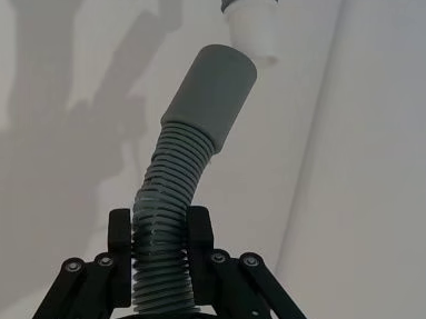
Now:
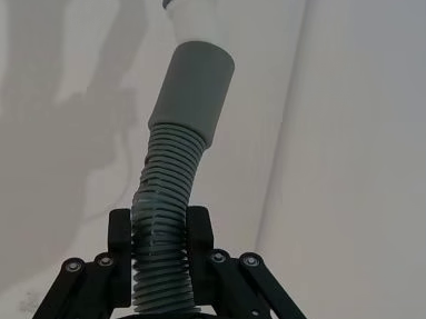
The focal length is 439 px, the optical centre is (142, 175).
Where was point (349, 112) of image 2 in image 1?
[382, 125]
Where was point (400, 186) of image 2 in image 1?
out of view
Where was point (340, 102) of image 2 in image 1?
[373, 114]
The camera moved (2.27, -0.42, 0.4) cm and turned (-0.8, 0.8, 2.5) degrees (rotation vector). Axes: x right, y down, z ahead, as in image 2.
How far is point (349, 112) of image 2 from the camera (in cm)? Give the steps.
Same point in image 1: (382, 125)
Lens distortion: small
Without the rotation = (382, 125) rotated by (0.8, -0.8, -2.5) degrees = (372, 109)
Shift in x = 372 − 349 = 23 px
Pixels from centre = 372 − 142 = 230 px
Depth = (focal length × move right − pixels from centre × move ahead) / shift = (439 × 2.27 − 230 × 0.4) / 23 = (996.53 − 92) / 23 = 904.53 / 23 = 39.3 cm
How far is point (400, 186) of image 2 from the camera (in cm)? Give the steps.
Same point in image 1: out of view, so can't triangulate
Depth ≈ 40.3 cm
